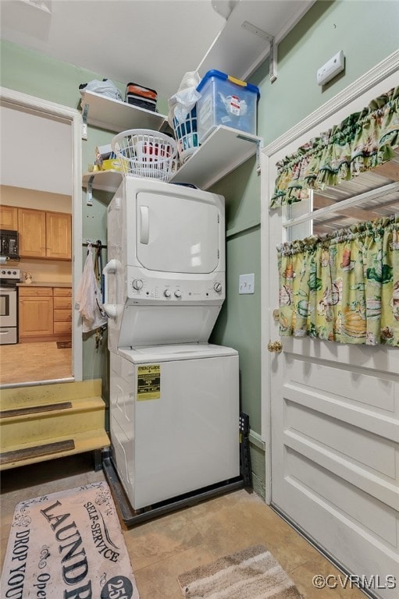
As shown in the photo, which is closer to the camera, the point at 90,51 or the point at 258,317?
the point at 258,317

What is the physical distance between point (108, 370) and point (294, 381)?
4.83 feet

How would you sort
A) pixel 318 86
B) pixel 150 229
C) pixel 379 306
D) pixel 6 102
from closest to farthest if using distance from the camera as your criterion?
pixel 379 306
pixel 318 86
pixel 150 229
pixel 6 102

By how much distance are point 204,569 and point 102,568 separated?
423mm

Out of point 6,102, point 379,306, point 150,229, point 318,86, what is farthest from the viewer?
point 6,102

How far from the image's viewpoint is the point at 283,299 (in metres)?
1.48

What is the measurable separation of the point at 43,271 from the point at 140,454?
4.89 m

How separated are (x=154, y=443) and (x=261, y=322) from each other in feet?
2.83

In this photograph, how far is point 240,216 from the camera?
1.90 metres

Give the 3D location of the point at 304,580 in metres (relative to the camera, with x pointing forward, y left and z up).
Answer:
(1.16, -0.42, -1.11)

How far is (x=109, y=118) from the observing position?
229cm

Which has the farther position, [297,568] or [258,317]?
[258,317]

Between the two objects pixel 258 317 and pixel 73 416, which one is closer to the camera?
pixel 258 317

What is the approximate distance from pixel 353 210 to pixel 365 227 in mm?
143

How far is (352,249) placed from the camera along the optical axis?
1.16 meters

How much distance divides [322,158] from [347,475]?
1.31 meters

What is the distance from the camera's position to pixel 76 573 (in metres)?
1.20

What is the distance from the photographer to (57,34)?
78.1 inches

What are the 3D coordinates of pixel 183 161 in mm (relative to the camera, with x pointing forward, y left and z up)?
(1974, 110, 925)

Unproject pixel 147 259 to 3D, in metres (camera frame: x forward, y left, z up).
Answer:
(1.68, 0.30, 0.23)

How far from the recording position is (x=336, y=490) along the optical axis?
4.09 feet

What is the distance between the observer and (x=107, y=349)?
2.33m

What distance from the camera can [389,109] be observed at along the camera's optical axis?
1.00 meters
